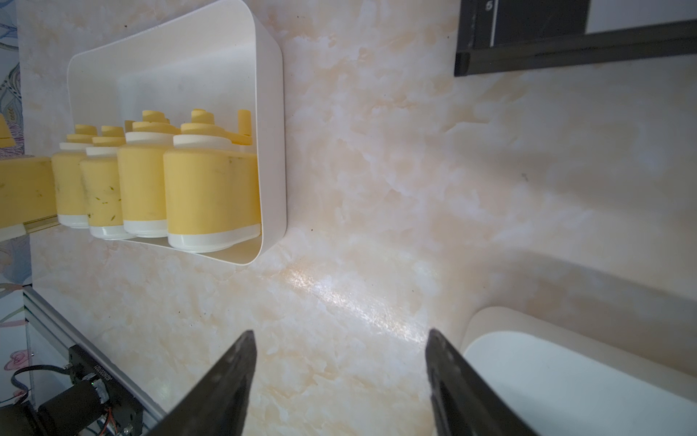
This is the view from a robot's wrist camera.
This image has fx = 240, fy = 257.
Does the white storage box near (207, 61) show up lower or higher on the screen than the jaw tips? Higher.
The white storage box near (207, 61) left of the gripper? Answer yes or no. Yes.
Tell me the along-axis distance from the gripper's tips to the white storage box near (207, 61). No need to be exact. Roughly 8 in.
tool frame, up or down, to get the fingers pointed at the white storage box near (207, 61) Up.
